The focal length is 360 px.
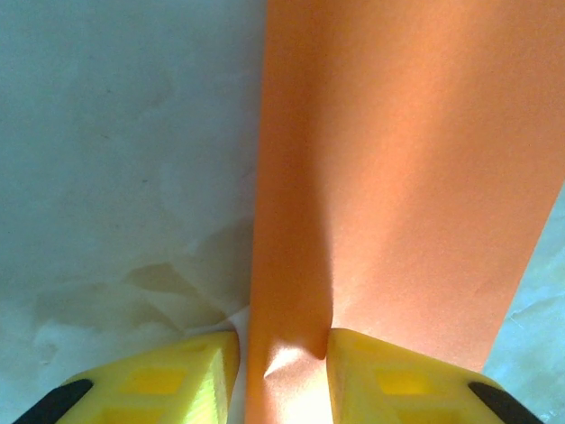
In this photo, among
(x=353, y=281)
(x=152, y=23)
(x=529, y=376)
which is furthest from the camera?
(x=529, y=376)

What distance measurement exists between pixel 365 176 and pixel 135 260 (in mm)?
53

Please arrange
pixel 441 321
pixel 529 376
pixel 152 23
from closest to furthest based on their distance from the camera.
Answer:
pixel 152 23 < pixel 441 321 < pixel 529 376

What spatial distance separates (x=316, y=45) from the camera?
65 millimetres

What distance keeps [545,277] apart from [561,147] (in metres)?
0.049

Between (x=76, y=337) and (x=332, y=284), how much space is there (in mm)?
61

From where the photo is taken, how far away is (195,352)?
0.074 meters

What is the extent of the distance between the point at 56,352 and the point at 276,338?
2.00 inches

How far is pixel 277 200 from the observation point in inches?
2.99

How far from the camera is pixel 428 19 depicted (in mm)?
70

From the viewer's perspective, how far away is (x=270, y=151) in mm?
71

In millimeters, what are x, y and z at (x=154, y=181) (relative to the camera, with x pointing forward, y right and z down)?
(67, -24, -6)

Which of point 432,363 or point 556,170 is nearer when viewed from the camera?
point 432,363

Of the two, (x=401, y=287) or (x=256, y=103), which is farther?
(x=401, y=287)

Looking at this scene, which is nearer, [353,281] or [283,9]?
[283,9]

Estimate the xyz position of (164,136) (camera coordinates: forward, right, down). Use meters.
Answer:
(0.064, -0.022, -0.014)

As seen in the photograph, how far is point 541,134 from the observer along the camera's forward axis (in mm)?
93

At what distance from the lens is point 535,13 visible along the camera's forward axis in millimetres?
77

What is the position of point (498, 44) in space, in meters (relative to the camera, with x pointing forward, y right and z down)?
(0.078, 0.047, -0.036)

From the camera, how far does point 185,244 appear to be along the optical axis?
0.246 ft

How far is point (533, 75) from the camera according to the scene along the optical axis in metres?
0.084

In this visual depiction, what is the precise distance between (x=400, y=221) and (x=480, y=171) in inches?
0.99
